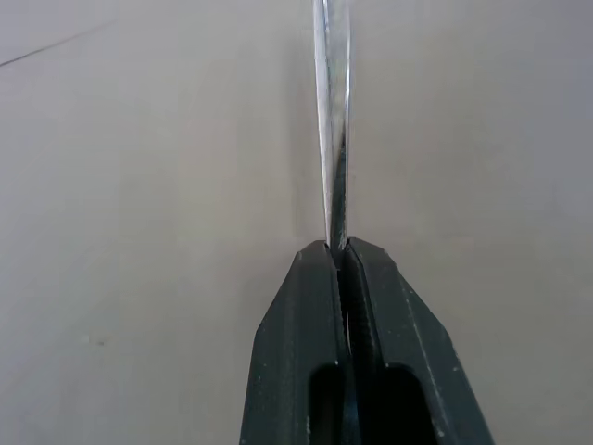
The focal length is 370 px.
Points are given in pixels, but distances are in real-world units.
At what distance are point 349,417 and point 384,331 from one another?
0.019m

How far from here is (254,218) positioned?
0.111 m

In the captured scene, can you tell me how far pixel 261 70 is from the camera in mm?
126

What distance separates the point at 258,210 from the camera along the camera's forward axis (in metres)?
0.112

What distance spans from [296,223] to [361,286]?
40 millimetres

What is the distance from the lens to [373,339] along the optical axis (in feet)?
0.201

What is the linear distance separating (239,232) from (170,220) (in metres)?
0.023

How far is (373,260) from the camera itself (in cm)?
7.8

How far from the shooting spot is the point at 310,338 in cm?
6.1

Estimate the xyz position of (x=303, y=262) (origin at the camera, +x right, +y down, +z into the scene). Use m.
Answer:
(0.002, 0.008, 0.079)

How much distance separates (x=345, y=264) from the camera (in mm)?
86

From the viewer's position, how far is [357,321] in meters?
0.072

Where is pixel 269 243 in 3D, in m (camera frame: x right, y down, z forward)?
(-0.008, 0.006, 0.108)

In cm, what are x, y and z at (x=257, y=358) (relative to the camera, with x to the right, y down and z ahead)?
(-0.7, 2.3, 6.1)

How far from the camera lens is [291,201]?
11.0cm

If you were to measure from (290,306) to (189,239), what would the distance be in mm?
55

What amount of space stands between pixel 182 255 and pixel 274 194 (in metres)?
0.034

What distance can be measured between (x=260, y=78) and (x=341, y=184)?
54mm
